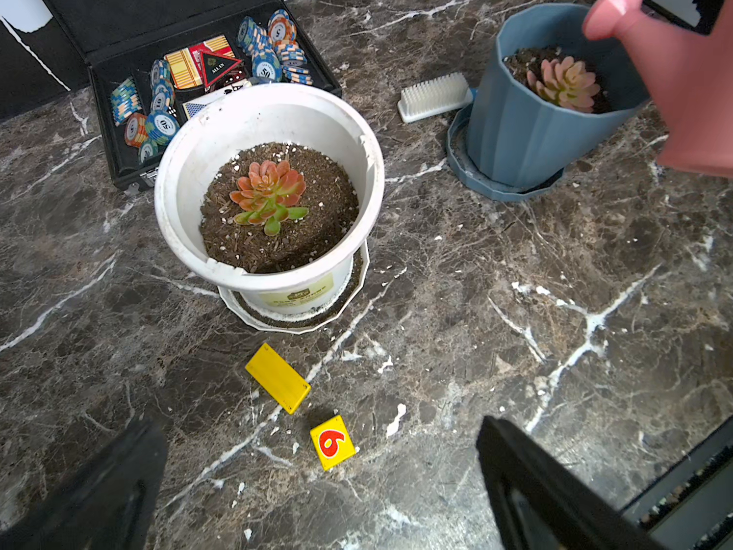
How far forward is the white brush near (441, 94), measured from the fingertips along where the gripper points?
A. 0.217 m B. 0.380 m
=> B
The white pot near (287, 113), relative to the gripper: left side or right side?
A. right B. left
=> B
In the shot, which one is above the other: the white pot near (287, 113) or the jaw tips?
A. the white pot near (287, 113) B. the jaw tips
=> A
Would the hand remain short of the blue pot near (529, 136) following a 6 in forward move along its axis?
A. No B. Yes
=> B
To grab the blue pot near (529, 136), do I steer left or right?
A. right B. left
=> A
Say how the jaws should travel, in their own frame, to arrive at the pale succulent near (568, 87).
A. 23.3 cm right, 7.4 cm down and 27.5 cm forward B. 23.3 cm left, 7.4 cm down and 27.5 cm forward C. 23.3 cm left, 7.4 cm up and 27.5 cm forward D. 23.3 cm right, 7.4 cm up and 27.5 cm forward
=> D
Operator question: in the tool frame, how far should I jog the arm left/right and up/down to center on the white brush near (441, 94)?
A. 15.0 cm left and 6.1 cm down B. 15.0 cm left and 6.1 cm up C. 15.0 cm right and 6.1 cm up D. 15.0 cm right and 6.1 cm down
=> C
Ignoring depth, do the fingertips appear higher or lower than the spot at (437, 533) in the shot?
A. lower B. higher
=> B
